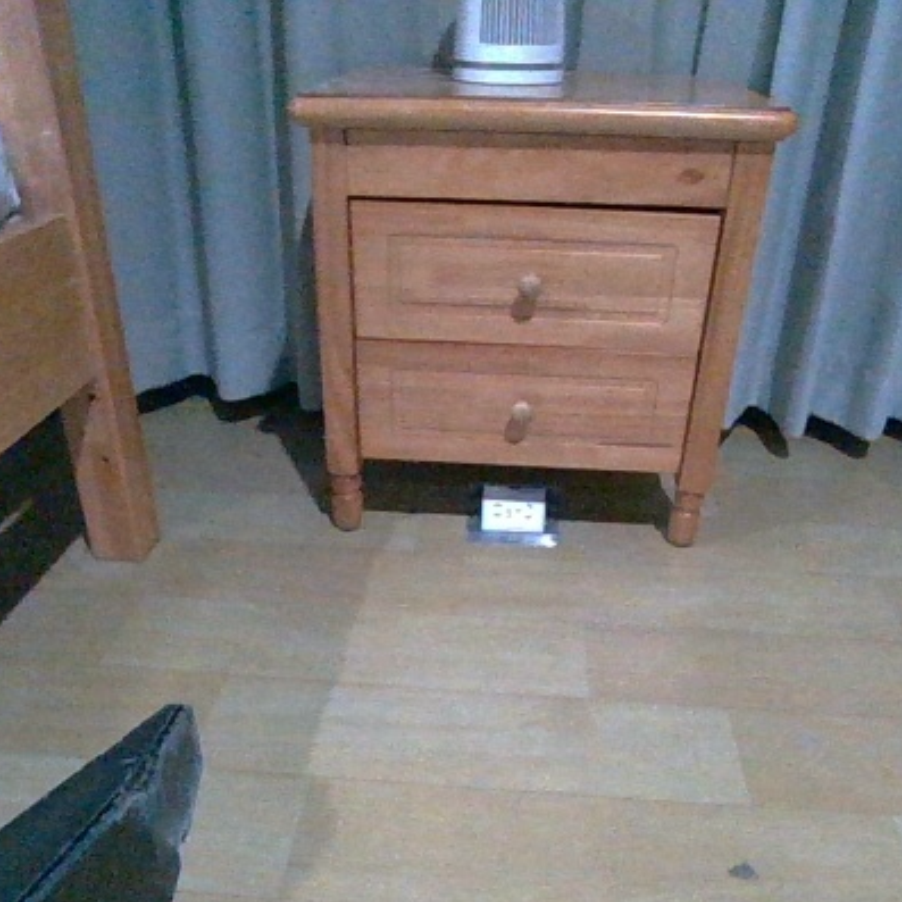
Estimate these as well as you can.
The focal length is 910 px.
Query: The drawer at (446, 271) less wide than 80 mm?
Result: No.
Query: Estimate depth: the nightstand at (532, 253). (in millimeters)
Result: About 925 mm.
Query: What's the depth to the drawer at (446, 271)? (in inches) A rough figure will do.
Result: About 37 in.
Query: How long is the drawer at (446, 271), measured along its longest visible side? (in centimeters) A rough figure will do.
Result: About 37 cm.
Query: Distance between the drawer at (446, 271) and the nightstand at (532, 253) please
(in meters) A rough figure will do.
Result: About 0.09 m.
